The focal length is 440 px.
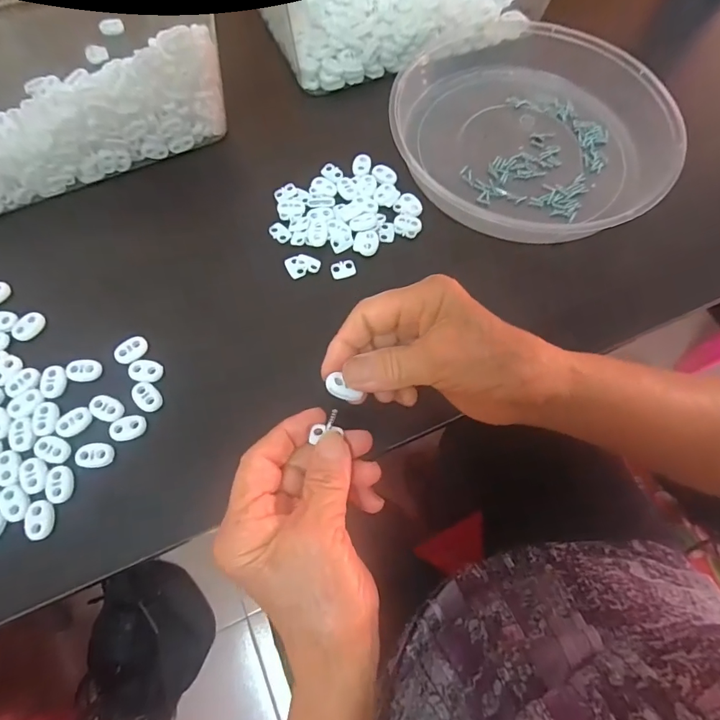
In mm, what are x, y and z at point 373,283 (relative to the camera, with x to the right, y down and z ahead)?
(11, -60, 347)

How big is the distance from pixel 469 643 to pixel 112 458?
0.271 meters

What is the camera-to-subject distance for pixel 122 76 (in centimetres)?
30.8

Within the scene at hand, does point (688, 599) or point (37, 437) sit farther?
point (688, 599)

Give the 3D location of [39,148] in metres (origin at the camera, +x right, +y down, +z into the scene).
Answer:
(-0.230, -0.152, 0.319)

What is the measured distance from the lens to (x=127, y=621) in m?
0.857

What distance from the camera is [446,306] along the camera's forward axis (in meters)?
0.232

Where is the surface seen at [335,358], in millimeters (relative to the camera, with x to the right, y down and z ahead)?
(-14, -1, 252)

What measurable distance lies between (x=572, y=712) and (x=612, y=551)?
20.6 centimetres

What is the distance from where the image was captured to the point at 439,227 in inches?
14.16

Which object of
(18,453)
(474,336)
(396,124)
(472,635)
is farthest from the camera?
(396,124)

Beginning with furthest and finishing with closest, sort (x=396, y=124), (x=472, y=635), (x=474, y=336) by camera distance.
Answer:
(x=396, y=124), (x=472, y=635), (x=474, y=336)

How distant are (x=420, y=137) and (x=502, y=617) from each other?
39.6cm

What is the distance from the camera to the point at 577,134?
1.335 ft

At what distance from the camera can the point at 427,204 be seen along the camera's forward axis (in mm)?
365

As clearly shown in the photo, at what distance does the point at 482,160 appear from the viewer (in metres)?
0.391

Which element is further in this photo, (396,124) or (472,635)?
(396,124)

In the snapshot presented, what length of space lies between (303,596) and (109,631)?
89.8 cm

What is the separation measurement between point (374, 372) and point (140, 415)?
16.3 cm

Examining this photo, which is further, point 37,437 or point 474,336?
point 37,437

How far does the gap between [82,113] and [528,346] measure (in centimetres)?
34.0

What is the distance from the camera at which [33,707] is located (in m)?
0.800

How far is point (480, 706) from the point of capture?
262 mm
